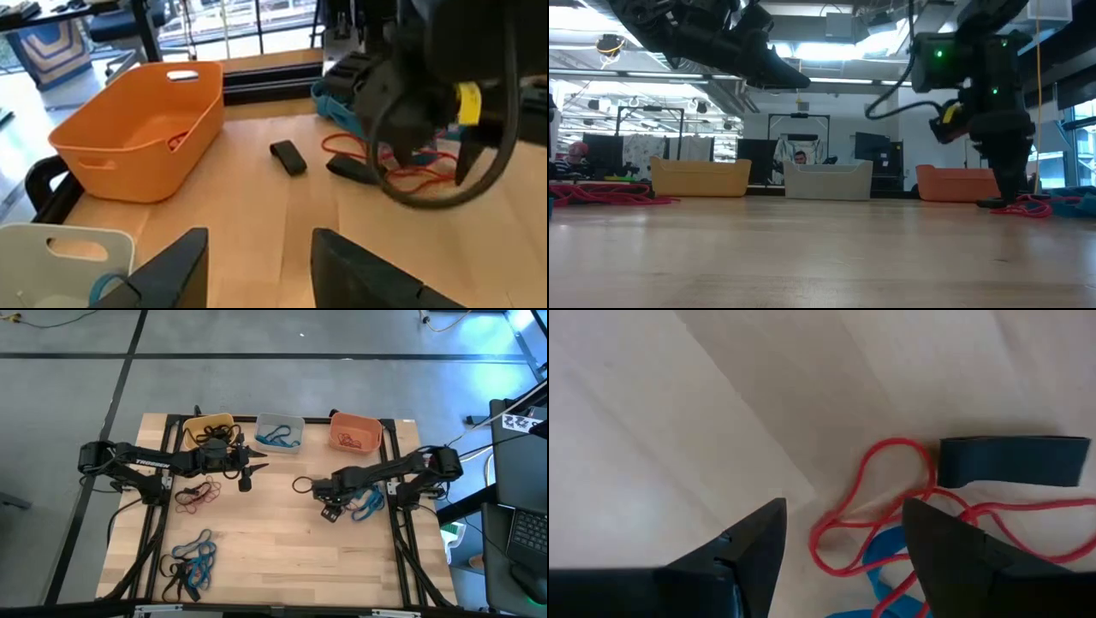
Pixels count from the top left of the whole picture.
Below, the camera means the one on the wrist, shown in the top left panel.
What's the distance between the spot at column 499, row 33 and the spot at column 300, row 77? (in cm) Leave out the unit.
40.2
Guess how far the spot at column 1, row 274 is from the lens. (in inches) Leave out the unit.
12.7
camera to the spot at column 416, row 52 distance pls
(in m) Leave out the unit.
0.293
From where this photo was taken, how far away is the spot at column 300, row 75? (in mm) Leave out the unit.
624
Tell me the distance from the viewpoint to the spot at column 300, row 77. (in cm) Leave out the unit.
62.5
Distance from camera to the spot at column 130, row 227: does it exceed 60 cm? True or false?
false
